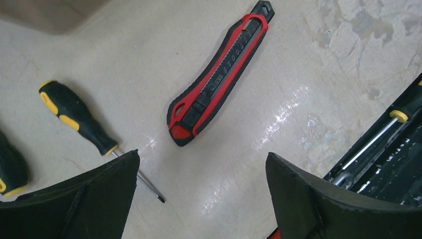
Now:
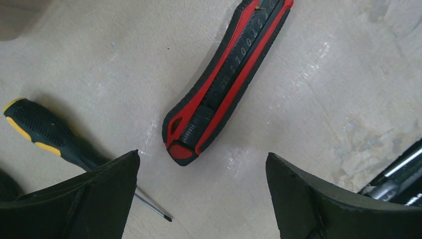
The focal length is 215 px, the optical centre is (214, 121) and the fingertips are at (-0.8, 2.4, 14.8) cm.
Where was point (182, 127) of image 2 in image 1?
[184, 111]
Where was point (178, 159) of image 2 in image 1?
[177, 139]
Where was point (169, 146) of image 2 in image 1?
[171, 127]
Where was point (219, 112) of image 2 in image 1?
[213, 102]
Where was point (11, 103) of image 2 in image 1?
[47, 82]
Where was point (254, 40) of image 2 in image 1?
[241, 51]
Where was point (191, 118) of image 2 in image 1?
[191, 104]
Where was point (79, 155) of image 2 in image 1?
[93, 131]
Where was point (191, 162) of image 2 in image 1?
[188, 143]
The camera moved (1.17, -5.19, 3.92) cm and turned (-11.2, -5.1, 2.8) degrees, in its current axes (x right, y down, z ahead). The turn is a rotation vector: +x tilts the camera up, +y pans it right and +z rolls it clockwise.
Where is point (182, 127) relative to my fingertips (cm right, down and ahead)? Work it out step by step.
Match in image 1: (184, 111)
Lens distortion: small
Without the rotation = (184, 111) rotated by (11.2, 5.1, -2.8) degrees = (201, 69)
Shift in y = 69 − 127 = -58 px
Pixels from centre = 69 − 121 = -52 px
Depth = (focal length × move down − pixels from centre × move ahead) / shift = (215 × (-5.19) − (-52) × 3.92) / (-58) = (-1115.85 − (-203.84)) / (-58) = -912.01 / (-58) = 15.7 cm
Right of the camera = (x − centre x) × depth / focal length = (182 − 214) × 15.7 / 215 = -2.3 cm
Down from the camera = (y − centre y) × depth / focal length = (127 − 121) × 15.7 / 215 = 0.4 cm
From the fingertips = (right, down, depth) − fingertips = (-2.3, 0.4, 15.7) − (-0.8, 2.4, 14.8) = (-1.5, -2.0, 0.9) cm
Is that point where the fingertips would close? no
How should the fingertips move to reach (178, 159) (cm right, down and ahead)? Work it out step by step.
Match in image 1: (177, 139)
Lens distortion: small
Without the rotation = (177, 139) rotated by (11.2, 5.1, -2.8) degrees = (196, 98)
Shift in y = 98 − 159 = -61 px
Pixels from centre = 98 − 121 = -23 px
Depth = (focal length × move down − pixels from centre × move ahead) / shift = (215 × (-5.19) − (-23) × 3.92) / (-61) = (-1115.85 − (-90.16)) / (-61) = -1025.69 / (-61) = 16.8 cm
Right of the camera = (x − centre x) × depth / focal length = (178 − 214) × 16.8 / 215 = -2.8 cm
Down from the camera = (y − centre y) × depth / focal length = (159 − 121) × 16.8 / 215 = 3.0 cm
From the fingertips = (right, down, depth) − fingertips = (-2.8, 3.0, 16.8) − (-0.8, 2.4, 14.8) = (-2.0, 0.6, 2.0) cm
Is that point where the fingertips would close? no
